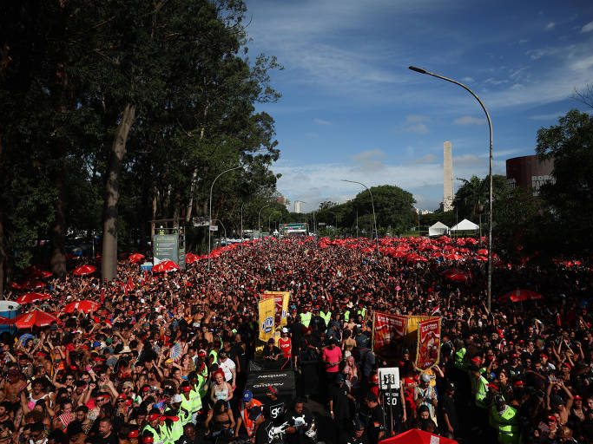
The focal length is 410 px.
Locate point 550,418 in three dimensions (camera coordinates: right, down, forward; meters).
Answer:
(3.35, 2.60, 5.40)

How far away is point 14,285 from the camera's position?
19.9 metres

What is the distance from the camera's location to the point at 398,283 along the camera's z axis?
20.8m

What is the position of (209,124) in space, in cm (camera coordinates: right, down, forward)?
(-728, -820, 3491)

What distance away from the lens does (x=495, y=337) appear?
960 centimetres

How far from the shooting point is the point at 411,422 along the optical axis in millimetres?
6029

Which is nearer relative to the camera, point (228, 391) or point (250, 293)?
point (228, 391)

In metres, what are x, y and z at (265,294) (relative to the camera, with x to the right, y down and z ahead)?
(-0.92, 2.14, 12.25)

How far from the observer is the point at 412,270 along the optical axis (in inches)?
978

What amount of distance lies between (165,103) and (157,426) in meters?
28.3

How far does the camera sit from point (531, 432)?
6225 mm

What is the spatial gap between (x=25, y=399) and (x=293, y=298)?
11.1 meters

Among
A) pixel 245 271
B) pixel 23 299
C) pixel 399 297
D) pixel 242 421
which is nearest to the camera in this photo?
pixel 242 421

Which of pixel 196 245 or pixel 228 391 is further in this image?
pixel 196 245

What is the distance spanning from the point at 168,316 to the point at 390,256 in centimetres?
2145

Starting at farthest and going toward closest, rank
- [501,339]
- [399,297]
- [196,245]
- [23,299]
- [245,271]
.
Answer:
1. [196,245]
2. [245,271]
3. [399,297]
4. [23,299]
5. [501,339]

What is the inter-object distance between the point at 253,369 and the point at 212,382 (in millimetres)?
1033

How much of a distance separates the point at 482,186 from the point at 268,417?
57.8m

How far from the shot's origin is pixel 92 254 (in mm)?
42837

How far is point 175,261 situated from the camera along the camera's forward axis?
2578 centimetres

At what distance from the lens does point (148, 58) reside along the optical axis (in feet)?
71.3

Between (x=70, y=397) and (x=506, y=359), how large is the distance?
793cm

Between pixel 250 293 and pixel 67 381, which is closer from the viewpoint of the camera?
pixel 67 381
